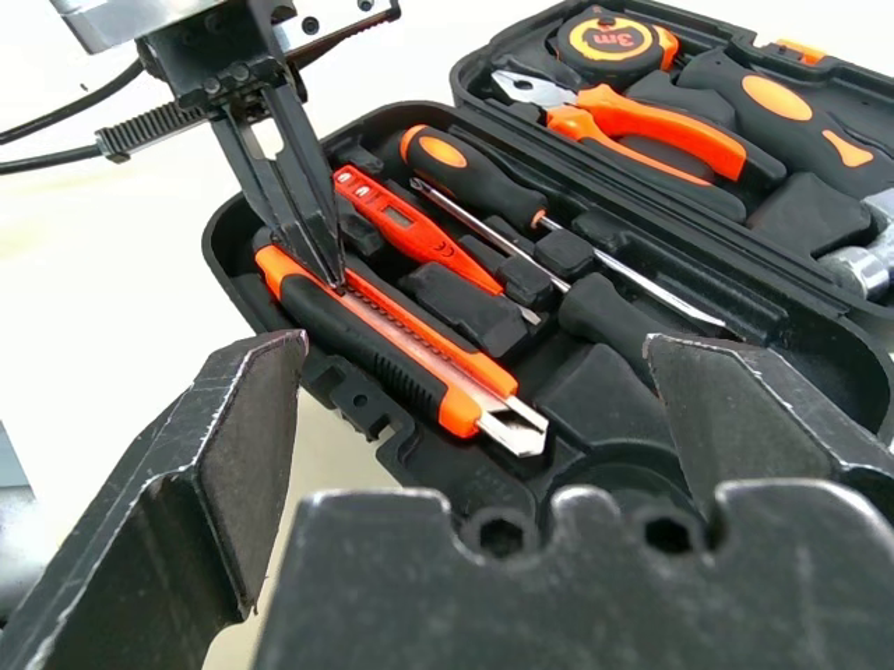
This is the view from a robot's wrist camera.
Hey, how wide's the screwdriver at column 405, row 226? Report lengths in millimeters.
19 millimeters
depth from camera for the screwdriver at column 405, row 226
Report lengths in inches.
9.3 inches
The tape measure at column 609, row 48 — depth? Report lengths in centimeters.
29.5 centimeters
